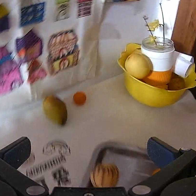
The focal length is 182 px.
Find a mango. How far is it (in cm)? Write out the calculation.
Pixel: (55, 110)
Opposite edges: (42, 100), (67, 119)
Size in pixels = √((67 - 42)² + (119 - 100)²) = 31 px
True size ≈ 7.0 cm
Distance = focal length × true size / size in pixels = 182 × 7.0 / 31 = 41.1 cm
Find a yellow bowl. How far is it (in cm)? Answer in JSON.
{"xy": [155, 93], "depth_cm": 39.3}
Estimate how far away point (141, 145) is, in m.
0.38
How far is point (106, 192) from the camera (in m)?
0.05
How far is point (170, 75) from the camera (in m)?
0.41
